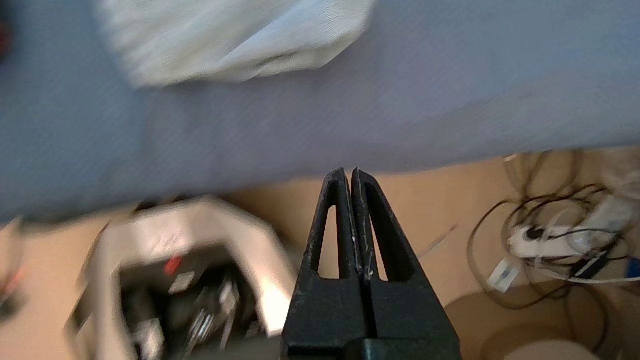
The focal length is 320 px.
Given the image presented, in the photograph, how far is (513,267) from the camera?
906 millimetres

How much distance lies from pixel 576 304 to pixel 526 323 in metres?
0.145

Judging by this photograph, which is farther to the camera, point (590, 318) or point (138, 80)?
point (590, 318)

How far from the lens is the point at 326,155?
342 mm

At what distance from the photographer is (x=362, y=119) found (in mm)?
327

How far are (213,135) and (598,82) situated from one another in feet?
1.398

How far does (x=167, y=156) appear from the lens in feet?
1.103

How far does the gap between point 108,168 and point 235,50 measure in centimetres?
18.5

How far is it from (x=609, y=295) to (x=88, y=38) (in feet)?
4.114

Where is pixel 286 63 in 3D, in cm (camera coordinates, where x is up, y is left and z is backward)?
(11.4, 3.3, -31.2)

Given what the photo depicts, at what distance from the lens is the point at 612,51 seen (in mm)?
349

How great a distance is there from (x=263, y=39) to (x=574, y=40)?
1.087 feet

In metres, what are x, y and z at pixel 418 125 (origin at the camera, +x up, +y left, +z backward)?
(0.058, -0.100, -0.330)

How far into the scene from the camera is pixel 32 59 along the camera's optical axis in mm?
308

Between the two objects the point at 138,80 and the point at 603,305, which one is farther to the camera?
the point at 603,305

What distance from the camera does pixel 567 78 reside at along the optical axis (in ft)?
1.152

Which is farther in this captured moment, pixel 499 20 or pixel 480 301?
pixel 480 301

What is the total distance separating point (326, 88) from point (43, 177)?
1.043 feet

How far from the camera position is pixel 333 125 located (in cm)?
32.9

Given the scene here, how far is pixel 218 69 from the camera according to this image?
0.312 m

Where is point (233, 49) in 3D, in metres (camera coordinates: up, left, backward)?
(0.127, 0.084, -0.308)
